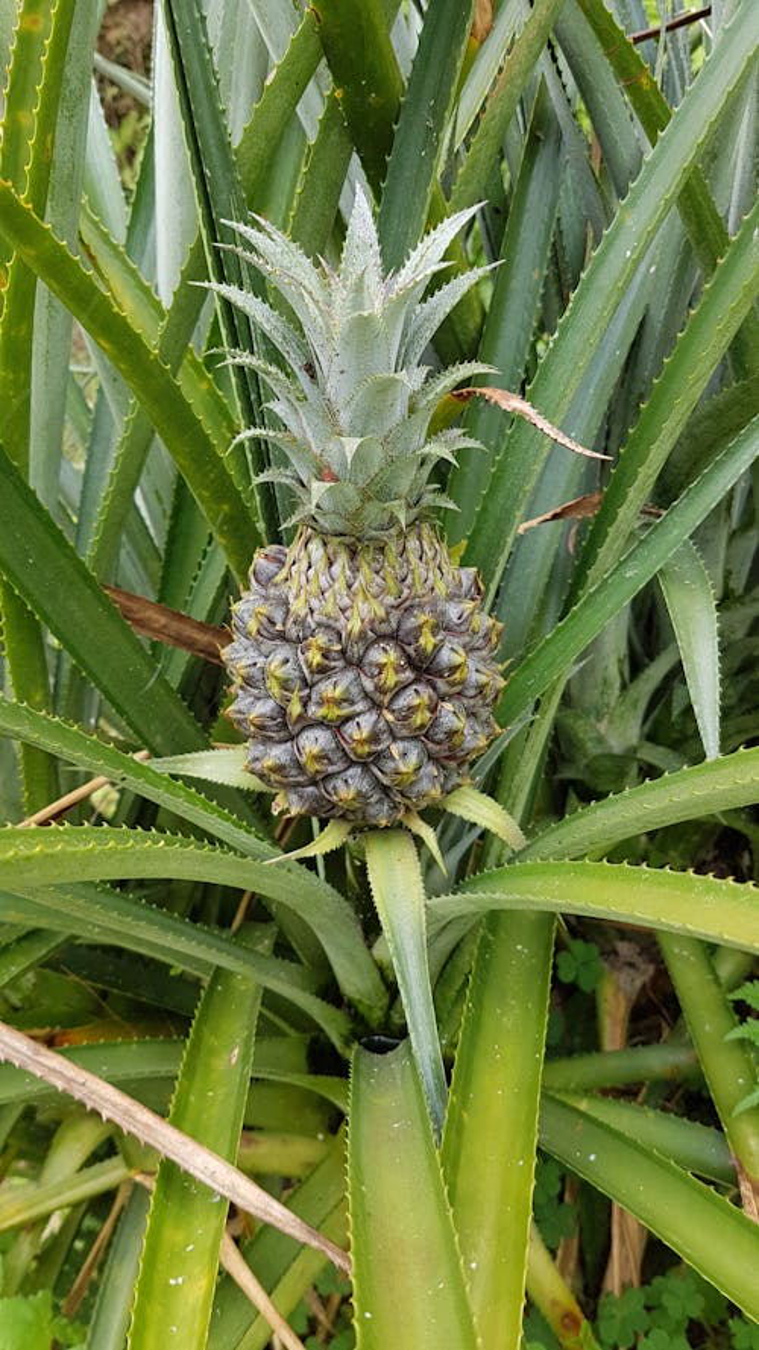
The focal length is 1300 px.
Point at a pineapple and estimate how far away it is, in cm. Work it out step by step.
Pixel: (362, 544)
Endpoints: (357, 198), (366, 822)
Apparent size = sqrt((366 - 357)^2 + (822 - 198)^2) = 624 px
True size: about 28.9 cm
Depth = focal length * true size / apparent size = 1300 * 28.9 / 624 = 60.2 cm
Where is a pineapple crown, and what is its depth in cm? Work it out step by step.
Pixel: (355, 374)
Endpoints: (355, 195), (371, 535)
Apparent size = sqrt((371 - 355)^2 + (535 - 195)^2) = 340 px
True size: about 15.3 cm
Depth = focal length * true size / apparent size = 1300 * 15.3 / 340 = 58.5 cm
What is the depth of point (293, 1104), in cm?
79.2
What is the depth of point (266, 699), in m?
0.62
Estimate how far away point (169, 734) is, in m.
0.71
